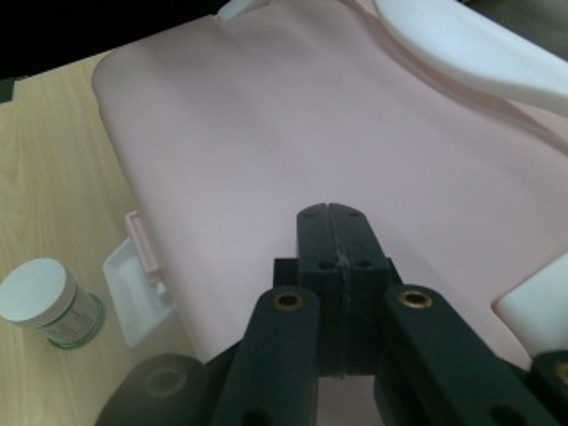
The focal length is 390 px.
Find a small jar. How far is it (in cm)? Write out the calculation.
Position in the image: (42, 302)
Edges: (6, 277), (99, 325)
Apparent span = sqrt((99 - 6)**2 + (325 - 277)**2) = 105 px
Physical span ~ 6.2 cm
Distance from the camera = focal length * physical span / apparent span = 390 * 6.2 / 105 = 23.0 cm
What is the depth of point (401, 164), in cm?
13.6
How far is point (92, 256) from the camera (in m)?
0.300
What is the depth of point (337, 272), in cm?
7.5
